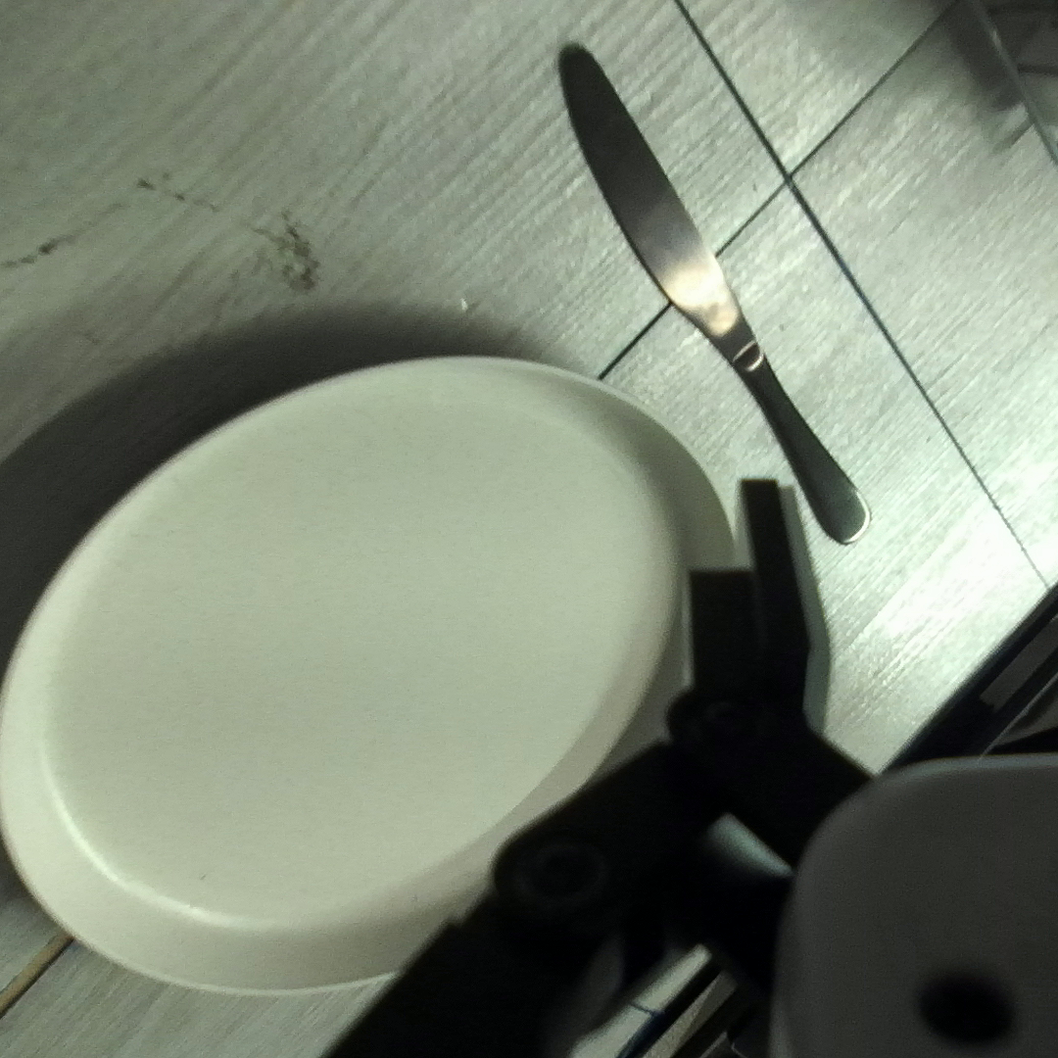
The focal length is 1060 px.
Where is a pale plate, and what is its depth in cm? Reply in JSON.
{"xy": [349, 651], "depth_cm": 36.0}
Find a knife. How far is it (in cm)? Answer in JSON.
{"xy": [643, 200], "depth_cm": 34.3}
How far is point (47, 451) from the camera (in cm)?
28.6
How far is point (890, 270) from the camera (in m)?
0.414
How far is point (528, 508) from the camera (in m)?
0.370
